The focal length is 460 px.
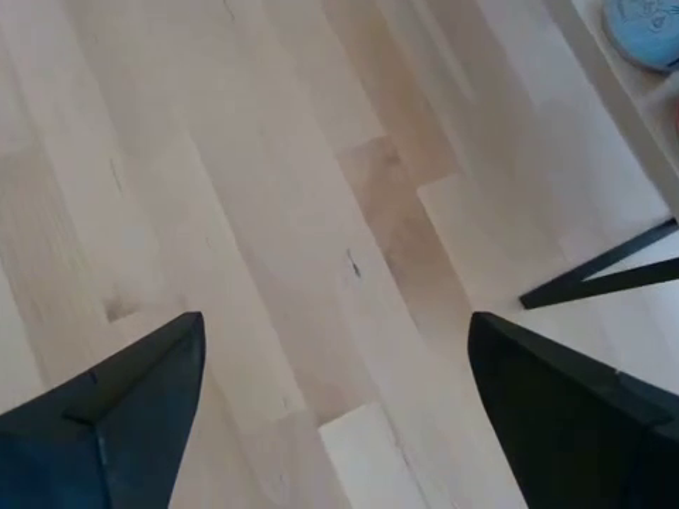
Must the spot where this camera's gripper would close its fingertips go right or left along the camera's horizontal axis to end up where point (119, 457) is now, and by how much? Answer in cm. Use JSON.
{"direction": "left", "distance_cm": 3.1}

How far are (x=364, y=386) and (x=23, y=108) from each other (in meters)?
0.299

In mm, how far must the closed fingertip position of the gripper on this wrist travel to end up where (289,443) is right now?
210

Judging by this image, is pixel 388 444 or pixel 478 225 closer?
pixel 388 444

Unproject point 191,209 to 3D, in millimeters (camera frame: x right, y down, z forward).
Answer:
(-102, -31, 309)

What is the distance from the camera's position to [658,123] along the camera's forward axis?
0.230 metres

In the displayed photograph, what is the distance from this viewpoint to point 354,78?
1.205 feet

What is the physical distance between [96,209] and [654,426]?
0.310 m

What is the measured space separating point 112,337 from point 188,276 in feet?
0.198

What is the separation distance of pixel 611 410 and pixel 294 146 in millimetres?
298

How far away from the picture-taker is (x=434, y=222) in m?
0.355

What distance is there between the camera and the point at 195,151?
0.319 metres

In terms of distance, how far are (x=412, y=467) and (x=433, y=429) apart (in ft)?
0.095

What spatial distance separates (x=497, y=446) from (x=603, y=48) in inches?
9.90

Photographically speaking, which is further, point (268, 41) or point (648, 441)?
point (268, 41)

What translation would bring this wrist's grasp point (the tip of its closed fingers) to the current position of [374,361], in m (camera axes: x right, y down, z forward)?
(0.021, 0.054, 0.208)

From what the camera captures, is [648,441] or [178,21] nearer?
[648,441]

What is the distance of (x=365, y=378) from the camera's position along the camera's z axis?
313 mm

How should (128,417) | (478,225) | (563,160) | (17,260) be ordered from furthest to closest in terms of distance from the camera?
(563,160), (478,225), (17,260), (128,417)

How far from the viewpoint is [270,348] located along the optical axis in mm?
301

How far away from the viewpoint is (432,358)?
0.329 meters

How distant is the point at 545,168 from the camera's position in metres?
0.394

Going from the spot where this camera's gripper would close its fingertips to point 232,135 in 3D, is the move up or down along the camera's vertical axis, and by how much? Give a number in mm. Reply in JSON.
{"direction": "up", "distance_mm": 105}

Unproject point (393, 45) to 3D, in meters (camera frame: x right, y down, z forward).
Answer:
(0.044, -0.173, 0.385)

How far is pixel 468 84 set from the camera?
39.5 centimetres

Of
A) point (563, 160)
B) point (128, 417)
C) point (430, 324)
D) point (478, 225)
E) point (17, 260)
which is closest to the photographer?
point (128, 417)

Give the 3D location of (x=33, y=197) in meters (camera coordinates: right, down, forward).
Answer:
(-0.200, -0.037, 0.283)
